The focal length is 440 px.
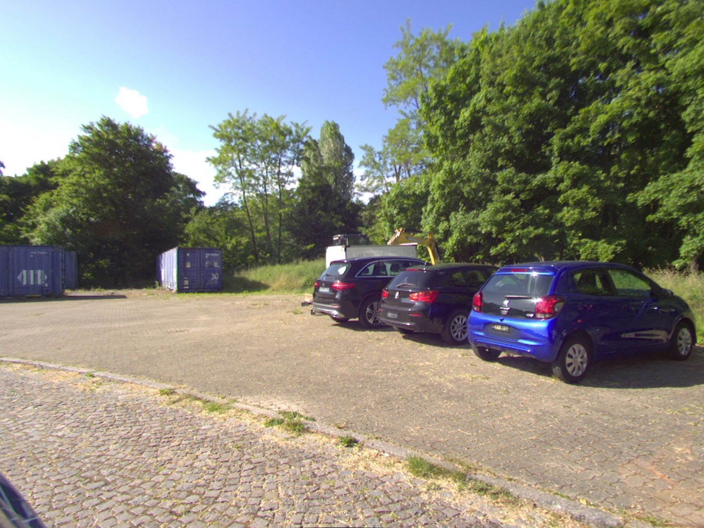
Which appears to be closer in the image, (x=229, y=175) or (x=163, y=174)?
(x=163, y=174)

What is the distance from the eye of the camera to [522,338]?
5.85m

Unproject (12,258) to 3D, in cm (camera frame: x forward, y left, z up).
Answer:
(2099, 1651, 26)

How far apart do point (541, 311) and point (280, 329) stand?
6744mm

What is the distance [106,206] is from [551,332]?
4056 cm

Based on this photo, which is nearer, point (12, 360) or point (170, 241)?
point (12, 360)

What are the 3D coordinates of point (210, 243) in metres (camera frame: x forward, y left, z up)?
(53.71, 17.38, 2.37)

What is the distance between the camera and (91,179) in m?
33.6

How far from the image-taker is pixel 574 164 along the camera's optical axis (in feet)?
76.6

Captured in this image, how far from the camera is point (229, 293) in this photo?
2554 centimetres

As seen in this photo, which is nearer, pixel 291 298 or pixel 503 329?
pixel 503 329

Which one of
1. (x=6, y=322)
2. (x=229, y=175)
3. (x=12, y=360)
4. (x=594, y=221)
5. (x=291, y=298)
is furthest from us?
(x=229, y=175)

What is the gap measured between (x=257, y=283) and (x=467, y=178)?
13.5m

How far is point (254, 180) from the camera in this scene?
4276 centimetres

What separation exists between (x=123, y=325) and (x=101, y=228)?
26.0 metres

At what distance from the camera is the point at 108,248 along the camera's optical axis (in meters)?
36.5

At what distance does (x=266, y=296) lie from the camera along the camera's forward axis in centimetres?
2308

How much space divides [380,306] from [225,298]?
1581 cm

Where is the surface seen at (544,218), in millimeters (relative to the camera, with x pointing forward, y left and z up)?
(20010, -8659, 1982)

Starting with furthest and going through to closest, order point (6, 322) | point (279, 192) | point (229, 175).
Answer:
point (279, 192) → point (229, 175) → point (6, 322)

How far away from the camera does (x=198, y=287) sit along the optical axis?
24979 millimetres

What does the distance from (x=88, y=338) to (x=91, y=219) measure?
96.4 ft

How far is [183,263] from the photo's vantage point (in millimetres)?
24622
